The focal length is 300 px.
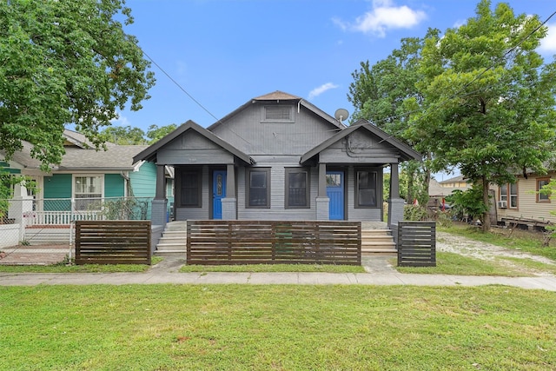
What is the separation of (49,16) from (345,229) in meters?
9.02

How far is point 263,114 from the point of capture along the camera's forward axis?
1255cm

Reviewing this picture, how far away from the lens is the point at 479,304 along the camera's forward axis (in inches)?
196

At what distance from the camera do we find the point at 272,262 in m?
7.65

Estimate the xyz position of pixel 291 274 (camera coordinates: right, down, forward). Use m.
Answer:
(0.31, 2.02, 6.89)

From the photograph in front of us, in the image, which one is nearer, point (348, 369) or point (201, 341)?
point (348, 369)

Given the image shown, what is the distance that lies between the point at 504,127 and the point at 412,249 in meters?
8.54

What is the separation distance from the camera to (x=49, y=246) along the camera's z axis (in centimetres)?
1073

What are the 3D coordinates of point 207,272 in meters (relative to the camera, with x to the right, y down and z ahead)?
(-1.66, 2.03, 7.08)

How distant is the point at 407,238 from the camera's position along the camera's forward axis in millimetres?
7516

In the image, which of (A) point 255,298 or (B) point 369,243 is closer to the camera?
(A) point 255,298

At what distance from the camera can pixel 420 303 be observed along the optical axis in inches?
196

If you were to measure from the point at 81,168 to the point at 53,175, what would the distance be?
60.1 inches

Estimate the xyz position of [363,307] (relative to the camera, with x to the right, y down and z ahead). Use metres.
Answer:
(1.36, 1.93, 4.79)

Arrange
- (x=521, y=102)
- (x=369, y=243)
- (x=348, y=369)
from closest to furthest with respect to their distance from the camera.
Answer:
(x=348, y=369) < (x=369, y=243) < (x=521, y=102)

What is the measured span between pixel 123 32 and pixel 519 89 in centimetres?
1566

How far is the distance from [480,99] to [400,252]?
31.3 feet

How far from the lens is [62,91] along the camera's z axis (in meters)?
7.37

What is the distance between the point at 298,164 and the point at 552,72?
36.2 ft

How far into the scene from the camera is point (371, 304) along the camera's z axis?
4.92 m

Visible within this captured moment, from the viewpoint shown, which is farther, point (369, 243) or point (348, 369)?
point (369, 243)

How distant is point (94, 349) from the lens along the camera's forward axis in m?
3.43

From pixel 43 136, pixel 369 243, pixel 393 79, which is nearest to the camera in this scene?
pixel 43 136
